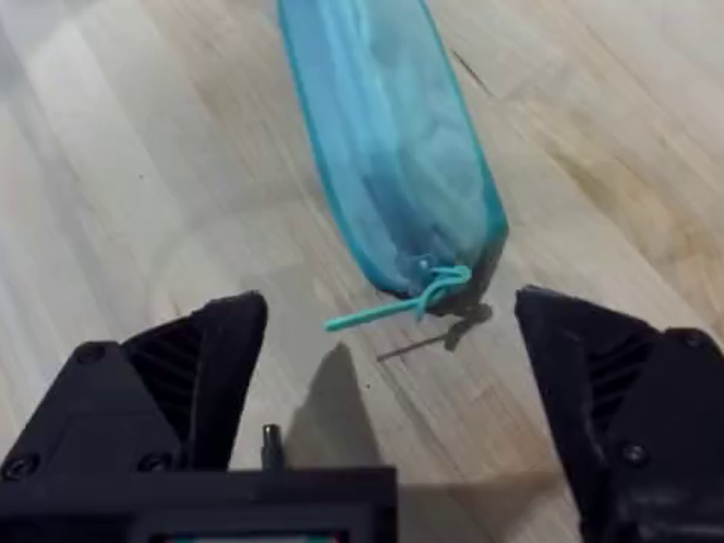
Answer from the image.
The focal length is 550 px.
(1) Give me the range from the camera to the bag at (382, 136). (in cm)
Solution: 22.4
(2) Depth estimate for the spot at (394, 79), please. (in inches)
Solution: 9.2
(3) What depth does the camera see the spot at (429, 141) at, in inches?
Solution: 9.3
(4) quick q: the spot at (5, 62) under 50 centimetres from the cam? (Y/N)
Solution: Y
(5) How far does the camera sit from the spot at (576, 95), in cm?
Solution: 28.9
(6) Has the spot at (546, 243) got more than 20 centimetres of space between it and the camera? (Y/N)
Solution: Y
